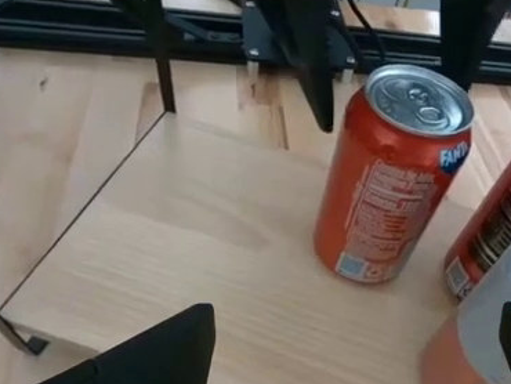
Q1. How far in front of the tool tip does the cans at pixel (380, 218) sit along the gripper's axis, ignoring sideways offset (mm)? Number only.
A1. 146

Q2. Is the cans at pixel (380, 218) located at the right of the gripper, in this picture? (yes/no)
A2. yes

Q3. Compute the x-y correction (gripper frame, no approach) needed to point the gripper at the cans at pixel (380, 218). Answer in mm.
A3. right: 23, then down: 22

